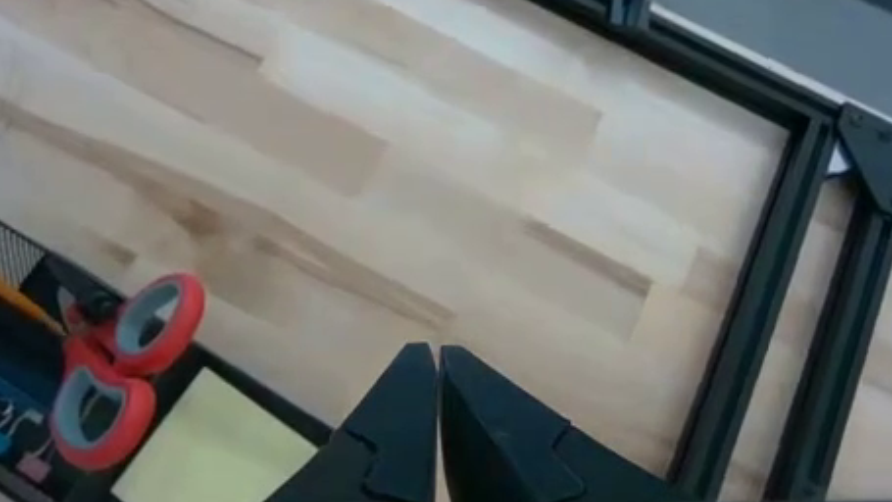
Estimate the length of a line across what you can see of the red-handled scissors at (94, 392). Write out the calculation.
Physical size: about 6.5 cm
Opposite edges: (63, 456), (146, 287)
Size in the image = sqrt((146 - 63)^2 + (456 - 287)^2) = 188 px
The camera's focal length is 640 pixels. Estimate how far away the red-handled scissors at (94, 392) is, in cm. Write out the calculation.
Distance from the camera = focal length * physical size / size in the image = 640 * 6.5 / 188 = 22.1 cm
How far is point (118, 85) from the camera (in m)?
0.396
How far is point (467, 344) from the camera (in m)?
0.372
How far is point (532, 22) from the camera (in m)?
0.430
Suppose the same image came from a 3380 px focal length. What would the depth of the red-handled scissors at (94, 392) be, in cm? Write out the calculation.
Distance from the camera = focal length * physical size / size in the image = 3380 * 6.5 / 188 = 116.9 cm
